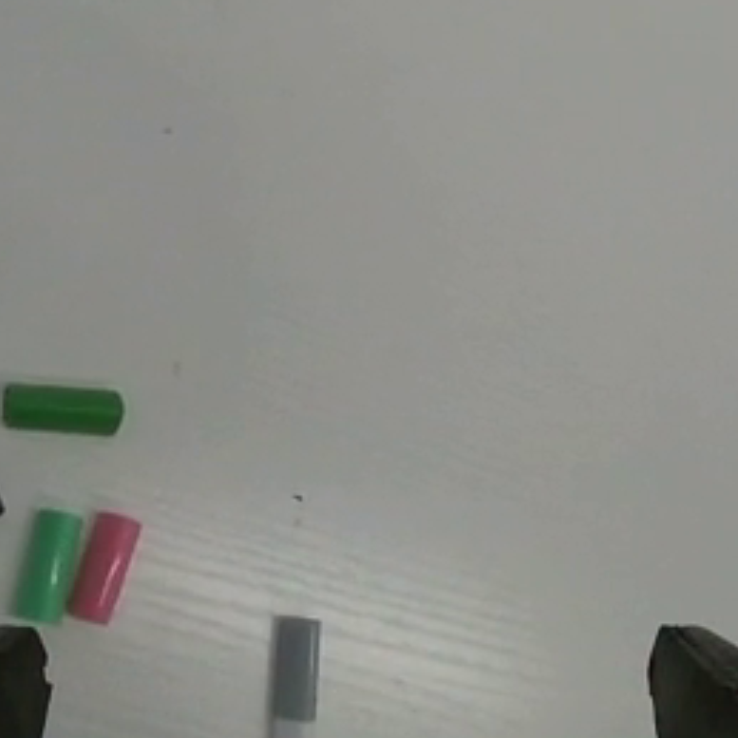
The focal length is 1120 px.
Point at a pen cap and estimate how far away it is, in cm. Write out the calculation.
Location: (61, 408)
Opposite edges: (0, 405), (122, 414)
Span in the image = sqrt((122 - 0)^2 + (414 - 405)^2) = 122 px
True span: about 3.2 cm
Distance from the camera = focal length * true span / span in the image = 1120 * 3.2 / 122 = 29.4 cm
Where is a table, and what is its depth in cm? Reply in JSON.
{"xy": [611, 252], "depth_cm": 40.4}
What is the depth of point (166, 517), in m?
0.319
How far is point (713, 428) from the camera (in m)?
0.430
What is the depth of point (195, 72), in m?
0.325
